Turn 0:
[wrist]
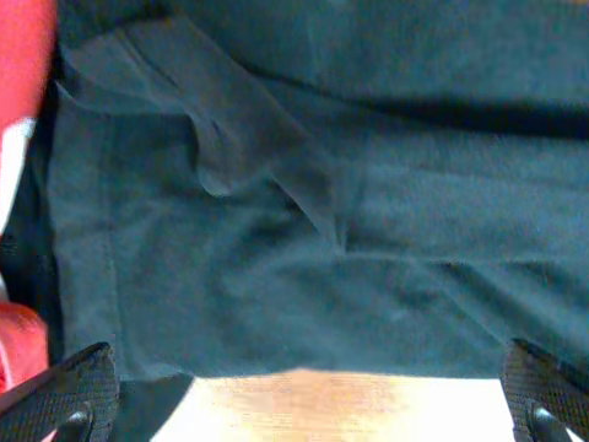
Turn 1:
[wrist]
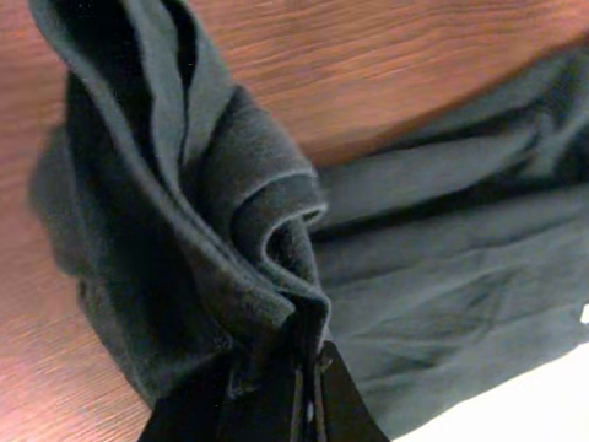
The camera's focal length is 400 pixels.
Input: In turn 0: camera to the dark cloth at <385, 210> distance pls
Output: About 14.9cm
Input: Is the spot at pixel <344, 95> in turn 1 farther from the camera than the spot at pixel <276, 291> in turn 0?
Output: Yes
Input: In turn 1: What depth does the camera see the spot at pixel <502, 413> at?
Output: About 27.7cm
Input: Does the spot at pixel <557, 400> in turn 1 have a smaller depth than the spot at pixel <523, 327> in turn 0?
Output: No
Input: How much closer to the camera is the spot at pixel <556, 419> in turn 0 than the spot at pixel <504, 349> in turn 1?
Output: 17.9cm
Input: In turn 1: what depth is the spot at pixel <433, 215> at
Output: About 22.7cm
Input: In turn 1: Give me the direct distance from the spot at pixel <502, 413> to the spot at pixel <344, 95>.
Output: About 24.8cm
